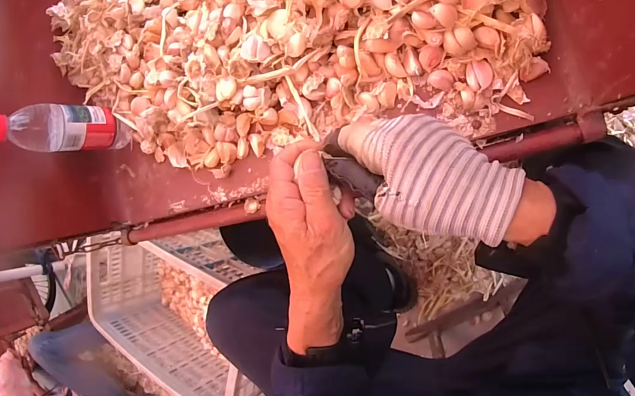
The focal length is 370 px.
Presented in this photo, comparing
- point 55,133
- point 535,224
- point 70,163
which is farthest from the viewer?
point 70,163

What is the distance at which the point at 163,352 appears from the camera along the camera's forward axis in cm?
85.2

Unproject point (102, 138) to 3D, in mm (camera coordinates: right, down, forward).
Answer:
(-301, -76, 449)

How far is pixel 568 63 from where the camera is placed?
256 mm

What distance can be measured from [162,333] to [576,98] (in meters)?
1.078

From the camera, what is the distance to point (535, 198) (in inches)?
8.16

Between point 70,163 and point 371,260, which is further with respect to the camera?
point 371,260

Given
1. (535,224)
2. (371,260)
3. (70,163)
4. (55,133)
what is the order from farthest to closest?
(371,260)
(70,163)
(55,133)
(535,224)

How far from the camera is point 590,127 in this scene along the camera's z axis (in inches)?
9.63

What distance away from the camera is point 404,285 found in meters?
0.717

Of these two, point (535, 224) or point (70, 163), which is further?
point (70, 163)

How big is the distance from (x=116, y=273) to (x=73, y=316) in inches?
13.20

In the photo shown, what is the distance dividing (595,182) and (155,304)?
3.771 feet

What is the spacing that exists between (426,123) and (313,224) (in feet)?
0.342

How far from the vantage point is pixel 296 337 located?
27.9 centimetres

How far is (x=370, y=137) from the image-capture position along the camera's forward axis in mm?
234

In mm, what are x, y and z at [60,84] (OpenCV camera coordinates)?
(-387, -157, 434)

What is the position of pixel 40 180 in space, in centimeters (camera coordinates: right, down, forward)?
(-36.8, -1.2, 38.9)

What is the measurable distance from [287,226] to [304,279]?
1.59 inches

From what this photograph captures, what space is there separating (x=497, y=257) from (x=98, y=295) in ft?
3.306

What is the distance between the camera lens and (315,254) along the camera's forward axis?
259mm

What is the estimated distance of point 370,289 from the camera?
0.664 metres
